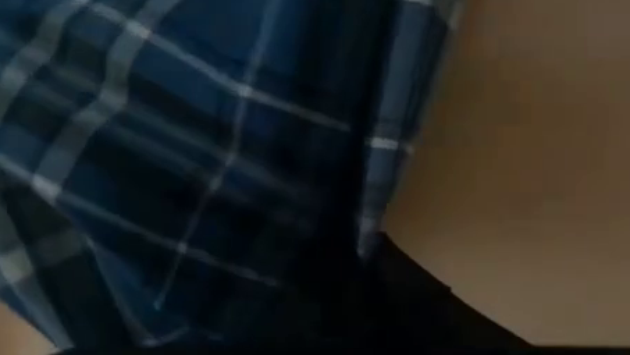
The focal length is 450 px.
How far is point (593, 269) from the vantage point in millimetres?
128

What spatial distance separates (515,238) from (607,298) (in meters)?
0.031

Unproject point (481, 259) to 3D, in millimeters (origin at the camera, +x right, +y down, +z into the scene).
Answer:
(52, 25, 138)

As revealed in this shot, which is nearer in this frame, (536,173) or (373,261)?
(373,261)

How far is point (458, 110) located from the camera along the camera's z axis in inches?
5.23

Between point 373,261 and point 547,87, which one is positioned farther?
point 547,87

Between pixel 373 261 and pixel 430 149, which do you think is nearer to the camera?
pixel 373 261

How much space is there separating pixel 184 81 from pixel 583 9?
11.3 cm

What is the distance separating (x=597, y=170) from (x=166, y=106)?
0.126m

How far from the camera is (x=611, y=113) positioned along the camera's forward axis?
12.0cm

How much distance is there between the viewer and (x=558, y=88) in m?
0.123

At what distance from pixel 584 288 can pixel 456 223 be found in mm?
41

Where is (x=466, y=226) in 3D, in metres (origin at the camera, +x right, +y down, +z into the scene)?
(0.047, 0.015, 0.138)

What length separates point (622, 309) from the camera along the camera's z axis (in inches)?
5.01

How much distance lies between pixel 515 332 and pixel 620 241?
0.134 ft

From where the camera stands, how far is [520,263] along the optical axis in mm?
134

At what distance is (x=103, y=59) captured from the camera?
144 mm

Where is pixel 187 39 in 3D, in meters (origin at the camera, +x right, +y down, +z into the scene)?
(-0.038, -0.041, 0.135)

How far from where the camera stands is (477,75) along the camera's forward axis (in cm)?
12.9

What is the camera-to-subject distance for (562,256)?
130 mm
